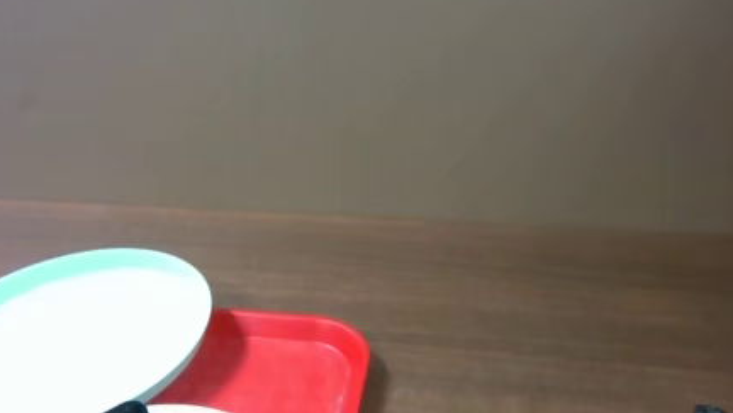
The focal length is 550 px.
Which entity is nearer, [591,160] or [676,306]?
[676,306]

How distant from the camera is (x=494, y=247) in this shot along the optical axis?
0.569 metres

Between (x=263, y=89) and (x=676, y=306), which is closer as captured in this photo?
(x=676, y=306)

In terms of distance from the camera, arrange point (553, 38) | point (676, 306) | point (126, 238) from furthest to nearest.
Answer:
point (126, 238), point (553, 38), point (676, 306)

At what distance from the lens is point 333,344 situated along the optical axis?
1.353ft

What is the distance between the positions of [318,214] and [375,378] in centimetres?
28.8

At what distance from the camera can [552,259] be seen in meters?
0.544

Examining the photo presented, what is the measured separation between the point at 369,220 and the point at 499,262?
0.164 metres

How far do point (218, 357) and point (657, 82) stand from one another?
48.4 cm

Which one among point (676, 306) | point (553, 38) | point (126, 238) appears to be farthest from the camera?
point (126, 238)

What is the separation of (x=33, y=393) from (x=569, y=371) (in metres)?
0.361

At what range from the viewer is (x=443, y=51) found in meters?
0.554

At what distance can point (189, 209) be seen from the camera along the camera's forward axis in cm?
65.7

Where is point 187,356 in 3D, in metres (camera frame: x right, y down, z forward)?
(-0.112, 0.095, 0.357)

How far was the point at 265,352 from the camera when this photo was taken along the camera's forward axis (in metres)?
0.409

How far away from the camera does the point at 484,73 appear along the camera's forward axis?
55.7 cm

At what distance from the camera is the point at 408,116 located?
58.4cm

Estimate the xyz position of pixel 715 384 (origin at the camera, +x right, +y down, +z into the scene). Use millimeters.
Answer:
(252, 129, 369)

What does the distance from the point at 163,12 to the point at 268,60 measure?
111 mm

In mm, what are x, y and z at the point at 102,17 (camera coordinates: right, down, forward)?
(-262, -188, 585)

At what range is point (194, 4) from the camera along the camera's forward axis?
567 mm

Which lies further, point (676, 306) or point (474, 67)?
point (474, 67)

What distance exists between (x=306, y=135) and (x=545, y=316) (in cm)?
31.5
